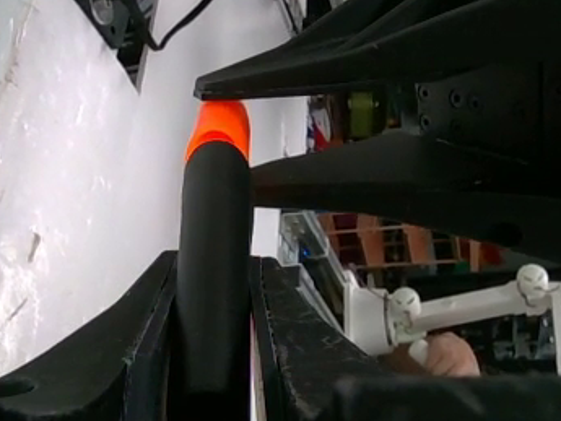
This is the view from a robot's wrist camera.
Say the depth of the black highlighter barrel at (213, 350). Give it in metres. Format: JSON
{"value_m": 0.101}

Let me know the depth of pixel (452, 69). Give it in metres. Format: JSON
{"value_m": 0.151}

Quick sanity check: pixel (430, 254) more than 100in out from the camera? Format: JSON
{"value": true}

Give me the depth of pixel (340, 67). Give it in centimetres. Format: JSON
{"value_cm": 15.8}

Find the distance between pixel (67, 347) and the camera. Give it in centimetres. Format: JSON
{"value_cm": 9.0}

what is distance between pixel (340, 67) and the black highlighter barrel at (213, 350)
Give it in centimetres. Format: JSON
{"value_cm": 8.5}

